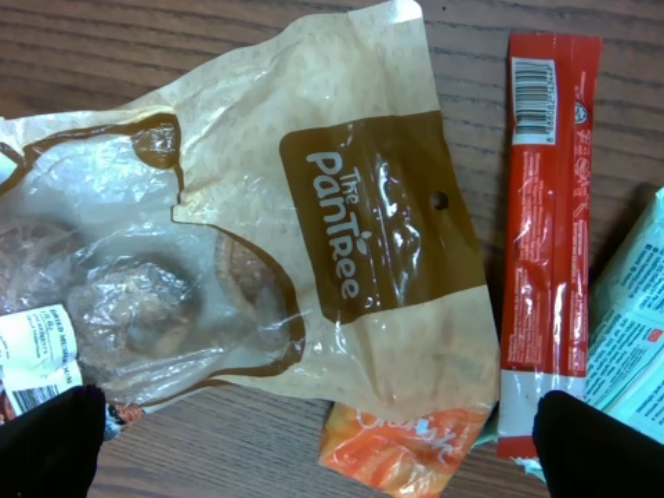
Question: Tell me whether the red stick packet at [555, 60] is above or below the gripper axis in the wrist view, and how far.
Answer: 0.066 m up

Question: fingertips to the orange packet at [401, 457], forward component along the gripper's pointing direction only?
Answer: 0.057 m

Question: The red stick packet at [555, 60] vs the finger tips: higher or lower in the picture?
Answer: higher

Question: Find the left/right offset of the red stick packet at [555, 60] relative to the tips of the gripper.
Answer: 0.084 m right

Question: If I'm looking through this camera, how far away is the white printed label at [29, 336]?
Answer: 0.176 m

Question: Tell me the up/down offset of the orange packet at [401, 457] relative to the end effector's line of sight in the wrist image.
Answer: 0.080 m down

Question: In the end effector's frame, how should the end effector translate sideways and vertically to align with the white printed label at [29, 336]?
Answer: 0.116 m left; 0.034 m down

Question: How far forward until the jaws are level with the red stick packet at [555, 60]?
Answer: 0.104 m

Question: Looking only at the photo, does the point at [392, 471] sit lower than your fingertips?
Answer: yes

